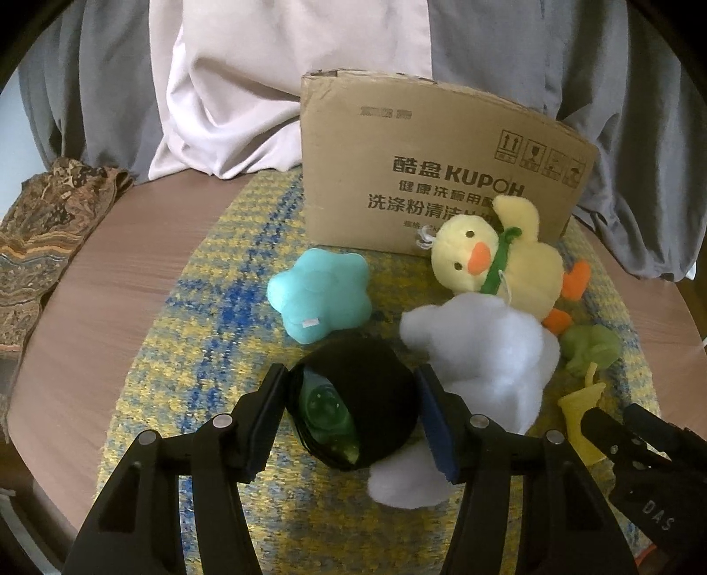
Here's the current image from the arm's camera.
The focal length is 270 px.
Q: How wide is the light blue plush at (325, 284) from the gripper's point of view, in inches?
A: 2.8 in.
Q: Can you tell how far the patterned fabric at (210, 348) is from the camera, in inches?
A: 7.0 in.
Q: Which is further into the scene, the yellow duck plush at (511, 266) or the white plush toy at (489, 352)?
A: The yellow duck plush.
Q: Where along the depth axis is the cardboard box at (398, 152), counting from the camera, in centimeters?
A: 16.6 cm.
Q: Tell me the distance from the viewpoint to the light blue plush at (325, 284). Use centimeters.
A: 18.7 cm.
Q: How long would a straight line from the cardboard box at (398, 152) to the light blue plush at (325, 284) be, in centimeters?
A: 10.6 cm.
